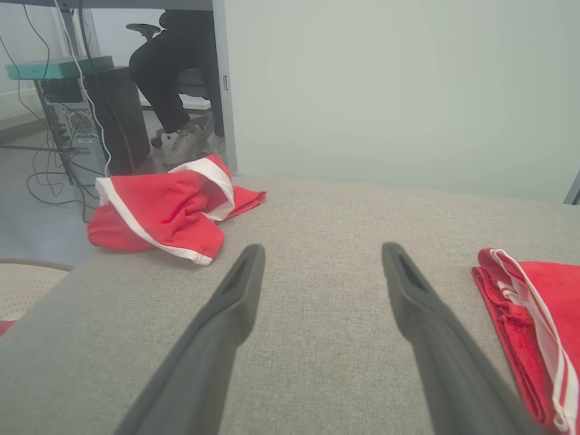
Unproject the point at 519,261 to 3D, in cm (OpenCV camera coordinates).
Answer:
(24.8, 4.7, 28.8)

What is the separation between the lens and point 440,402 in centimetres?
5.6

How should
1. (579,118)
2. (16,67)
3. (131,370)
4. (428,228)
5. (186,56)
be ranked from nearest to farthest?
1. (131,370)
2. (428,228)
3. (579,118)
4. (16,67)
5. (186,56)

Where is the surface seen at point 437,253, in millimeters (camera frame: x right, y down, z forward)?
(175, 43, 333)

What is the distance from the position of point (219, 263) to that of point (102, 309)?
0.114 meters

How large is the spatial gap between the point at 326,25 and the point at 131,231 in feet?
2.123

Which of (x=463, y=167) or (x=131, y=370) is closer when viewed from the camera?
(x=131, y=370)

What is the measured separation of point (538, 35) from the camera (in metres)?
0.611

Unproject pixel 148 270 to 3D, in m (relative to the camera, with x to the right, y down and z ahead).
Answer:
(-0.151, 0.058, 0.338)

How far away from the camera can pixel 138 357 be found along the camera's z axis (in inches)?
9.79

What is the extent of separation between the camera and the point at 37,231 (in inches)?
46.76

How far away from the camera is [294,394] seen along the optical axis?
0.214 m

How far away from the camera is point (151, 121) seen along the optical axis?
207.2cm

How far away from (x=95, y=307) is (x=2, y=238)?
1.200 meters

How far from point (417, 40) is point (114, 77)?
1363 mm

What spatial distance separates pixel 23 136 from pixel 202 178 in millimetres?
2598

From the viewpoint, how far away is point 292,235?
0.377 m

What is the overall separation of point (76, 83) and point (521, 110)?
1530 mm

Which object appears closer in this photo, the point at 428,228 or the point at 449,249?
the point at 449,249

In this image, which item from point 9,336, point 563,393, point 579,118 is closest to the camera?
point 563,393

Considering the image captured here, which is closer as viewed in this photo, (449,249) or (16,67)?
(449,249)

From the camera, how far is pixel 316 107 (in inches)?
31.80

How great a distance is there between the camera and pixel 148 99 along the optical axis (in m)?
1.606
